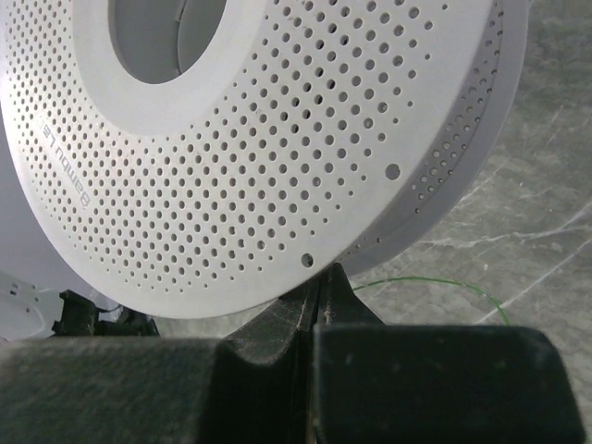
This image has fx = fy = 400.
- In this picture, how far from the camera is point (135, 208)?
- 13.1 cm
- Point (122, 314) — depth?
- 70.5 cm
- Is point (389, 401) less than 5 cm from the camera? Return a boolean.
- True
- Need depth of point (547, 334) from the camera.
- 26.1 cm
- What is the direct line distance between point (181, 185) and point (389, 401)?
- 10.4 cm
- How far does point (66, 104) lie from the point of view of this shot?
- 15.3 cm
- Please tell me the depth of point (181, 185) as seen from the camera.
- 12.2 cm
